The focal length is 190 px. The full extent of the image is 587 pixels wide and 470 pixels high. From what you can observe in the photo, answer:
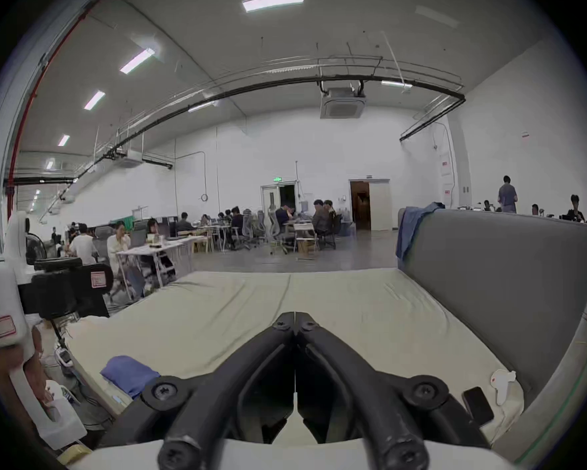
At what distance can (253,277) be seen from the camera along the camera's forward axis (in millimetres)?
1560

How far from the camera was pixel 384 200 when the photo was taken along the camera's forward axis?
7.003m

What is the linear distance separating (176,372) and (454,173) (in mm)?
8685

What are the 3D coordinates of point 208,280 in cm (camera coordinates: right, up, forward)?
(-73.3, -39.2, 150.2)

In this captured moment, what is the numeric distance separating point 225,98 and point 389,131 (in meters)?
6.528

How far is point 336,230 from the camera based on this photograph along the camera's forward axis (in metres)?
4.786

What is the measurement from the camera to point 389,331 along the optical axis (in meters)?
0.692

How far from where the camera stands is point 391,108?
6.242m

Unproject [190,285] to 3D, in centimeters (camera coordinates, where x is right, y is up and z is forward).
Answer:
(-84.7, -41.5, 137.2)

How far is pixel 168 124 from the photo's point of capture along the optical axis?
621.0 centimetres

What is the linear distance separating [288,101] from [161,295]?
7755mm

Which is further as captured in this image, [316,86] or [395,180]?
[395,180]

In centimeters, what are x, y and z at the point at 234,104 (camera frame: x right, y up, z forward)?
(-226.3, 504.6, 594.4)

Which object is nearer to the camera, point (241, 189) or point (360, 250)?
point (360, 250)

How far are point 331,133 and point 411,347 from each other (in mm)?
7896

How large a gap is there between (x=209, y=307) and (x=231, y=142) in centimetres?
819.0

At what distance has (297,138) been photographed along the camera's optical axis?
7.126m

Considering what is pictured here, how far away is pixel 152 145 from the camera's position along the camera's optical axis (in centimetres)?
769.1

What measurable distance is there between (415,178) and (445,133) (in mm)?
2436

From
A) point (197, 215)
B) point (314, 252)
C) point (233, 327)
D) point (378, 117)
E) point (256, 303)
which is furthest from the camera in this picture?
point (197, 215)

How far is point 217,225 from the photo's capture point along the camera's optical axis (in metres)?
5.419

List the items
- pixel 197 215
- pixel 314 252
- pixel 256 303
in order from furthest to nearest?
pixel 197 215 → pixel 314 252 → pixel 256 303

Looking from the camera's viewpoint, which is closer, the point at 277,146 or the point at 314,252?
the point at 314,252
